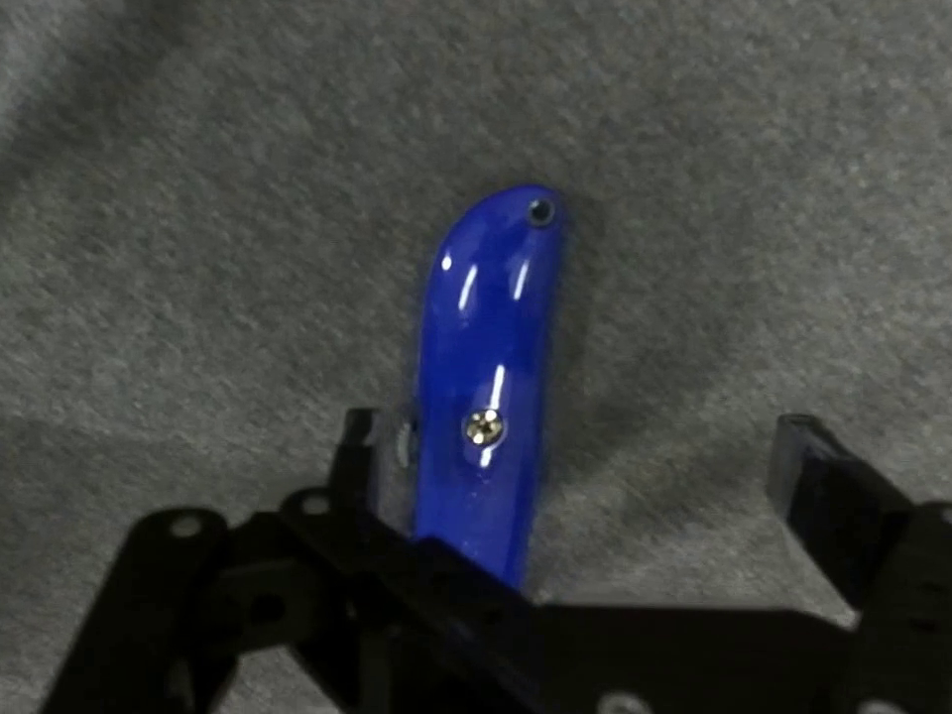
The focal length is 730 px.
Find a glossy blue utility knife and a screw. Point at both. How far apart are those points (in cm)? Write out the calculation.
Glossy blue utility knife: at (495, 269), depth: about 17.0 cm
Screw: at (482, 429), depth: about 18.1 cm
Gap across the image: about 3.9 cm
Depth gap = 18.1 - 17.0 = 1.1 cm
Straight-line distance = sqrt(gap across the image^2 + depth gap^2) = sqrt(3.9^2 + 1.1^2) = 4.1 cm
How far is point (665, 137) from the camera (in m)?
0.170
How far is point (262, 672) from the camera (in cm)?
22.0
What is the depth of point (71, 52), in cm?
15.7
